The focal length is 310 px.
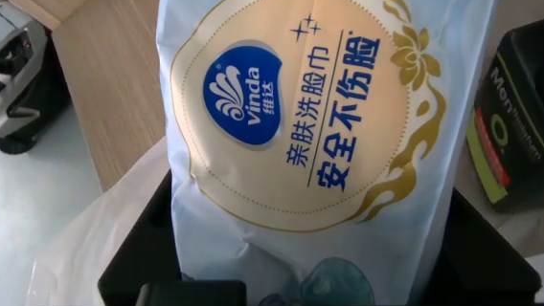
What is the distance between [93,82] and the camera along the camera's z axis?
0.382 metres

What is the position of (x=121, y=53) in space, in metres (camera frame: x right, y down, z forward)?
(-0.188, -0.125, 0.383)

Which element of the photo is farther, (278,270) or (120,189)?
(120,189)

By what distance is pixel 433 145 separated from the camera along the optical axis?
2.64 inches

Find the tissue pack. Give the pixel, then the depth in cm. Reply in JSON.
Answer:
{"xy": [315, 138], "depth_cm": 6.9}

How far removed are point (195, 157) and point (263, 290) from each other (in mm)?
35

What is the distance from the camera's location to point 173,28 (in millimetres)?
70

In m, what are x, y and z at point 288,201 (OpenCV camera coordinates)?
(0.004, 0.011, 0.071)

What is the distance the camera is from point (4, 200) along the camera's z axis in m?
1.354

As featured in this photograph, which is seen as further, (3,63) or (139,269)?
(3,63)

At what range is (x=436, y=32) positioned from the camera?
2.48 inches

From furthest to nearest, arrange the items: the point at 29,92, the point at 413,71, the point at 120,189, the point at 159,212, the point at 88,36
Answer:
1. the point at 29,92
2. the point at 88,36
3. the point at 120,189
4. the point at 159,212
5. the point at 413,71

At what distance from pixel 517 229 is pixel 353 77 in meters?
0.186

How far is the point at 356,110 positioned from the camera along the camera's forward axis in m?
0.067

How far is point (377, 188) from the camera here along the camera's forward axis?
69 millimetres

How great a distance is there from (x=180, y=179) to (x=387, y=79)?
0.169 ft

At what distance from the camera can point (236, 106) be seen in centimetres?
7.0
